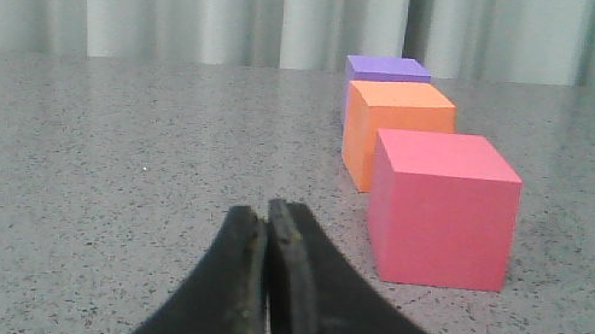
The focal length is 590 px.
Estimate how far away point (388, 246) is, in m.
0.29
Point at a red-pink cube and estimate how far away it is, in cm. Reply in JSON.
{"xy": [445, 189], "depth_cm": 28.0}
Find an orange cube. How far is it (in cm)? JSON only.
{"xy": [378, 105], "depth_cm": 37.6}
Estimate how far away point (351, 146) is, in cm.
41.7
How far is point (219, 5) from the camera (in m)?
0.69
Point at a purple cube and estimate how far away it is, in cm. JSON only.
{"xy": [378, 69], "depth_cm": 48.0}
